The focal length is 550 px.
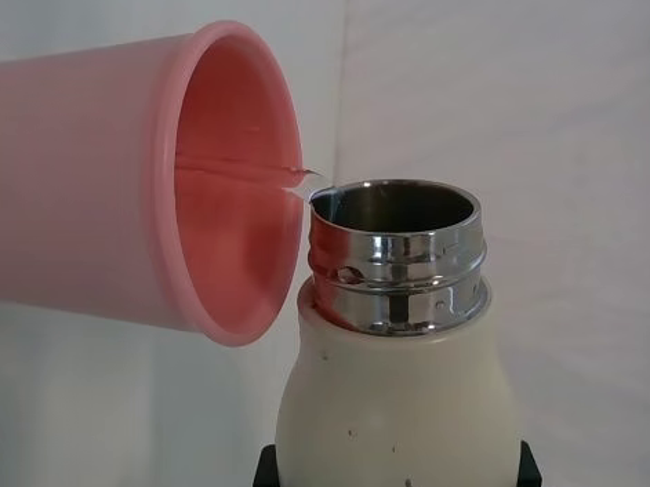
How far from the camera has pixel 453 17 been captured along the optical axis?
1.531 ft

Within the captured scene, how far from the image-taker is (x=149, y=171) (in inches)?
3.46

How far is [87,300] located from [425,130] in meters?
0.391

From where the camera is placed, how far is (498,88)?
445mm

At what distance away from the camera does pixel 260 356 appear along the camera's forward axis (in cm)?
33.9

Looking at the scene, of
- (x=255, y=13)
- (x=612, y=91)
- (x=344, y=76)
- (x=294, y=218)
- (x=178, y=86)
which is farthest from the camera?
(x=344, y=76)

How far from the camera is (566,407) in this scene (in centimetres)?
39.1

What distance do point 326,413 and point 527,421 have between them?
1.073 ft

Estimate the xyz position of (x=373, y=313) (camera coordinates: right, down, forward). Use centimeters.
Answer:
(1.1, 1.5, 11.7)

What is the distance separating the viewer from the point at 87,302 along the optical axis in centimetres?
10.8

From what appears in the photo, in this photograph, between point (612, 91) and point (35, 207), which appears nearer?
point (35, 207)

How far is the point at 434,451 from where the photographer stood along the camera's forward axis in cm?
12.1

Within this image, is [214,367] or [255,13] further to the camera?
[255,13]

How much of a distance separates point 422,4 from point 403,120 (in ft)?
0.339

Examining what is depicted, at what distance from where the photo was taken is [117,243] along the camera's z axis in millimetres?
93

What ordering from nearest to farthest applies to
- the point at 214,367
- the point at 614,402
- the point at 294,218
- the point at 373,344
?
1. the point at 373,344
2. the point at 294,218
3. the point at 214,367
4. the point at 614,402

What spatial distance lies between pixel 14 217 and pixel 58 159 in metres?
0.015

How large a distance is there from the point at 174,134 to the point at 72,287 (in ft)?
0.125

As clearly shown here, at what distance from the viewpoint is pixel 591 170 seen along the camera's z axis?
1.356 ft

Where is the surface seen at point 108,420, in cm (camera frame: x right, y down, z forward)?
(-7.9, 6.5, 20.1)

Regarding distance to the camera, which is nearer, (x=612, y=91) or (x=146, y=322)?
(x=146, y=322)

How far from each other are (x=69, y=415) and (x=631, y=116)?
42.5cm

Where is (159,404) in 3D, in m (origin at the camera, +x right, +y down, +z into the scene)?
(-0.070, 0.069, 0.233)
